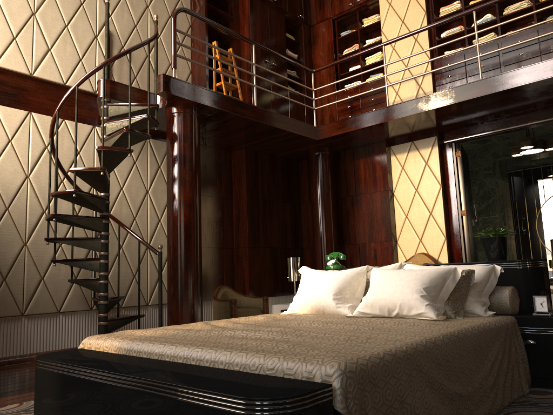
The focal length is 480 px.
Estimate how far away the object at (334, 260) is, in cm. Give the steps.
Edges: (326, 258), (345, 258)
Physical size ≈ 15.5 cm
Apparent size = 345 - 326 = 19 px
Distance = focal length * physical size / apparent size = 480 * 15.5 / 19 = 391.6 cm
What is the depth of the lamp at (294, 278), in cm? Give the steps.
Edges: (295, 257), (294, 296)
Physical size ≈ 29.9 cm
Apparent size = sqrt((295 - 294)^2 + (296 - 257)^2) = 39 px
Distance = focal length * physical size / apparent size = 480 * 29.9 / 39 = 368.0 cm
